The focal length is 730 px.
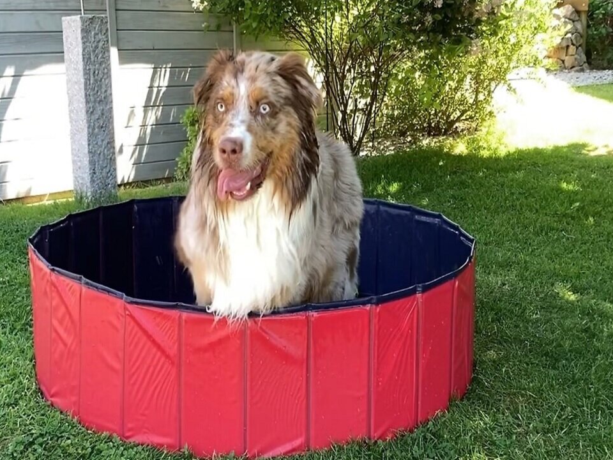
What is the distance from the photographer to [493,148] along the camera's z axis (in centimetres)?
972

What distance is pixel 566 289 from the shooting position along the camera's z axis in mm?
5030

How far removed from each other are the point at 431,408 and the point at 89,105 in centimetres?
401

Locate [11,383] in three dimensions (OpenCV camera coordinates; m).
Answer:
(-1.47, 0.77, 3.59)

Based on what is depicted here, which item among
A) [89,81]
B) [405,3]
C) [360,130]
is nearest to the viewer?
[89,81]

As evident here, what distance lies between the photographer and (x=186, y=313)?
2.86 meters

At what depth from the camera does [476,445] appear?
3.13 m

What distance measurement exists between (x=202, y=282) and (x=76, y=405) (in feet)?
2.58

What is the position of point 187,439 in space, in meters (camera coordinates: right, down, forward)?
(-0.50, 0.87, 3.03)

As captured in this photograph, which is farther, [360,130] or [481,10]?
[360,130]

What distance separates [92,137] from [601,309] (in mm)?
4120

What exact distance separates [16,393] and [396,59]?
595 centimetres

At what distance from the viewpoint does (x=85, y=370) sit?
315 cm

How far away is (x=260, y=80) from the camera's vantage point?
289 cm

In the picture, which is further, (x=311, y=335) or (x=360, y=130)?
(x=360, y=130)

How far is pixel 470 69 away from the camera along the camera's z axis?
9936 mm

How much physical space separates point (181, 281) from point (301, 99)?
248 cm

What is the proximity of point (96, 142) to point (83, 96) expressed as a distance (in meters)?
0.39

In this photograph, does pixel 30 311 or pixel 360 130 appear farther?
pixel 360 130

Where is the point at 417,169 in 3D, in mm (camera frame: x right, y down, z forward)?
(1265, -689, 8353)

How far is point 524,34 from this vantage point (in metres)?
9.65

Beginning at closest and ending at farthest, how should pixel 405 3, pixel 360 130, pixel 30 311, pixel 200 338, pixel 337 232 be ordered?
1. pixel 200 338
2. pixel 337 232
3. pixel 30 311
4. pixel 405 3
5. pixel 360 130

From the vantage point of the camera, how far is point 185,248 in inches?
141
